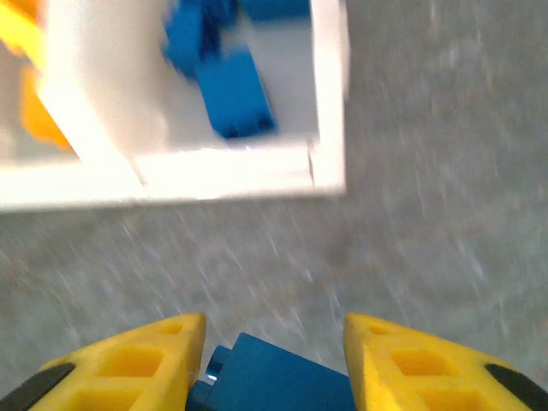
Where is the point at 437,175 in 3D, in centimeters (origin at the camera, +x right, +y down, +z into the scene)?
(8.8, -1.5, 18.3)

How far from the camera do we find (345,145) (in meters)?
0.195

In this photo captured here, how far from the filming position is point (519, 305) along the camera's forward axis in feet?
0.550

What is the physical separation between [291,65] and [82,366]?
189 millimetres

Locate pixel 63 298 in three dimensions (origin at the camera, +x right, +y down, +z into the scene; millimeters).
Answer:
(-143, 64, 222)

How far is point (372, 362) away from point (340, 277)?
122 millimetres

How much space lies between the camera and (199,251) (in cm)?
20.6

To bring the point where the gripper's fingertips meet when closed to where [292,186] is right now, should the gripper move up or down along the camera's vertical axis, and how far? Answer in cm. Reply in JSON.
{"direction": "up", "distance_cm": 4.3}

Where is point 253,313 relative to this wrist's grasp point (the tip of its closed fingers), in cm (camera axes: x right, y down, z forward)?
(-1.5, 3.0, 10.1)

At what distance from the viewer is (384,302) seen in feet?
0.593

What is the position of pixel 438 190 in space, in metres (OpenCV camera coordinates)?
(0.088, -0.007, 0.182)

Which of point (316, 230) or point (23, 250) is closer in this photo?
point (316, 230)

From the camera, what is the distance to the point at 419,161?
18.6cm

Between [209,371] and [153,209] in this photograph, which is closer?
[209,371]

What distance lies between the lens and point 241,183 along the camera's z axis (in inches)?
6.66

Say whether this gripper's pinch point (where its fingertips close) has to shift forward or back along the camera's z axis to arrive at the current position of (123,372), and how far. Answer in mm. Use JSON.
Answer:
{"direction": "back", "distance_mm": 23}

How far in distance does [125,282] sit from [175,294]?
0.119ft

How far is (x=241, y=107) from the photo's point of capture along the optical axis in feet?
0.571

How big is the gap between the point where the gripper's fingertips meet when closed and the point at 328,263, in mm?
100

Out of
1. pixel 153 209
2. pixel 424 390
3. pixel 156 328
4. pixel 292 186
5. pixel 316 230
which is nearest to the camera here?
pixel 424 390

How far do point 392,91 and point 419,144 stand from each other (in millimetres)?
35

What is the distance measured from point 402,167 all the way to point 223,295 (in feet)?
0.419

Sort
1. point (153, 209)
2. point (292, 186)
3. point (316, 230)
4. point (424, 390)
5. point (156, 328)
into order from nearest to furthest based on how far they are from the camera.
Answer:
point (424, 390) < point (156, 328) < point (292, 186) < point (316, 230) < point (153, 209)

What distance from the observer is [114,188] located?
17.9 cm

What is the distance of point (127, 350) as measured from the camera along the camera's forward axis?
70 mm

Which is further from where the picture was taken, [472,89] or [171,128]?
[171,128]

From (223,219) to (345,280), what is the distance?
80 millimetres
